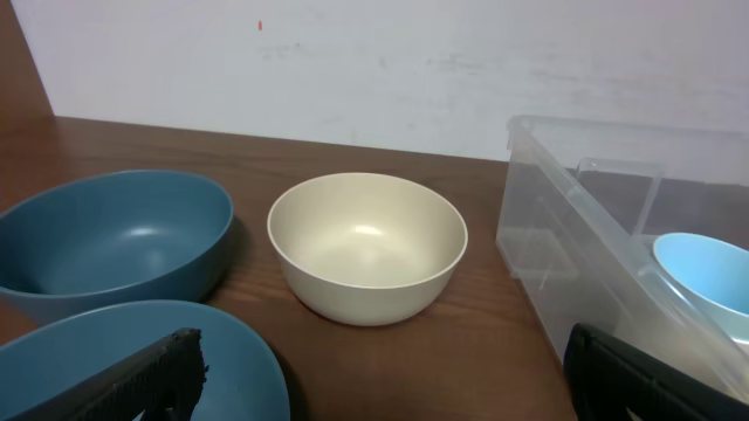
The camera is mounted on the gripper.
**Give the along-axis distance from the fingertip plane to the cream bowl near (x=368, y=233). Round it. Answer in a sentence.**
In the gripper's forward direction, the gap from the tips to the cream bowl near (x=368, y=233) measures 27 centimeters.

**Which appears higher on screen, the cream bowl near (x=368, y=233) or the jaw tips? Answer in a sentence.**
The cream bowl near (x=368, y=233) is higher in the picture.

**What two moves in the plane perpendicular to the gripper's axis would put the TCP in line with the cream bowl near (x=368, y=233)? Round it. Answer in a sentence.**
The sideways and vertical offset from the gripper's axis to the cream bowl near (x=368, y=233) is 1 centimeter to the left and 12 centimeters down.

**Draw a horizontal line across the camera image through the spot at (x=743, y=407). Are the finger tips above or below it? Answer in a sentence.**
The finger tips appear above the spot at (x=743, y=407) in the camera image.

